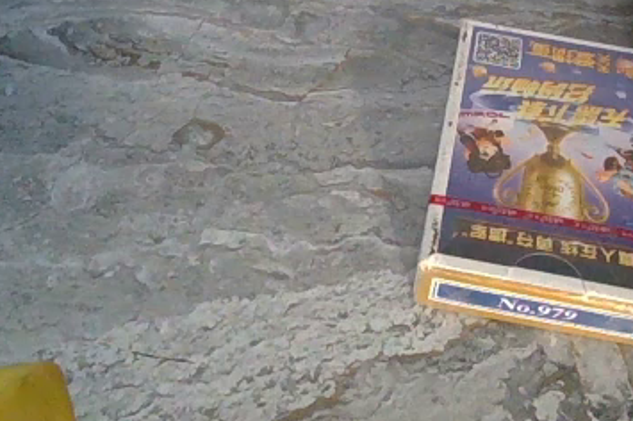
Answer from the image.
1. my fingertips and the small printed card at [548, 218]: how far apart, in centimeters? Just the number.
8.6
